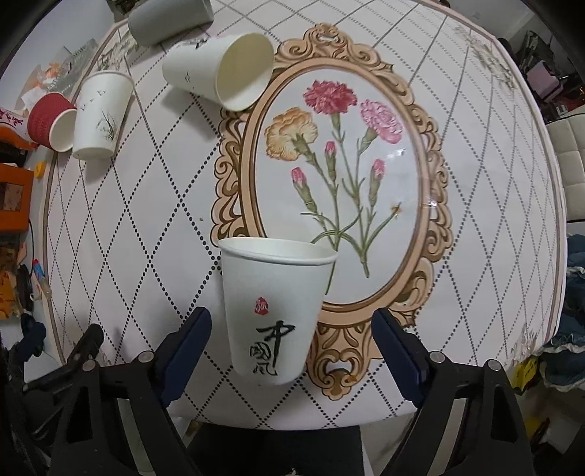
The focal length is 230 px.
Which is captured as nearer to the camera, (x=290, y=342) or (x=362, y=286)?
(x=290, y=342)

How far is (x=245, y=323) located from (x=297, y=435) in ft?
0.584

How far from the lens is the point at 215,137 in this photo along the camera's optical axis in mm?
174

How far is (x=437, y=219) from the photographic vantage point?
17.1 centimetres

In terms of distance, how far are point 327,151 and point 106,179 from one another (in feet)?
0.760

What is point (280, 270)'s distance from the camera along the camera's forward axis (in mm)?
106

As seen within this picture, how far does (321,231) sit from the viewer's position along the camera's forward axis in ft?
0.569

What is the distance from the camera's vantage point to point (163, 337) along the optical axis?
0.178 metres

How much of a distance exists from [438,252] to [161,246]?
0.247 metres

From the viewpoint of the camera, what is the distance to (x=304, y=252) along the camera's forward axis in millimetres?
167

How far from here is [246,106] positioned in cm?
16.8

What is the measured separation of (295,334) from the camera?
11.8 cm

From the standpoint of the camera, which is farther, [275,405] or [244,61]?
[275,405]

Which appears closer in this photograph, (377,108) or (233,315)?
(233,315)

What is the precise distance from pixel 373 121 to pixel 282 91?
3.45 inches

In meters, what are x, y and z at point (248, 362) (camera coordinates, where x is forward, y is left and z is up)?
(0.122, 0.026, -0.068)

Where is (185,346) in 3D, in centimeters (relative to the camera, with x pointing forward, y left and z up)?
(7.7, 4.2, -3.9)

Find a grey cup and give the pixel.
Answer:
[168,18]
